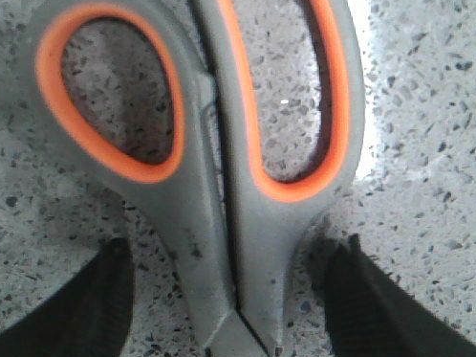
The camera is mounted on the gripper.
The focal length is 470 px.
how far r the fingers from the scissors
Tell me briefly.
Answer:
The separation between the fingertips and the scissors measures 0.3 inches.
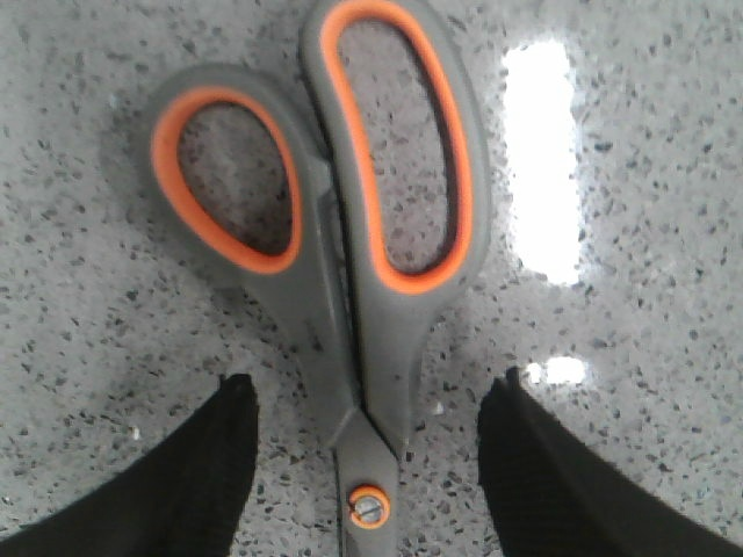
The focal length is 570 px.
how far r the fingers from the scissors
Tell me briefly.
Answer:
The separation between the fingertips and the scissors measures 0.9 inches.
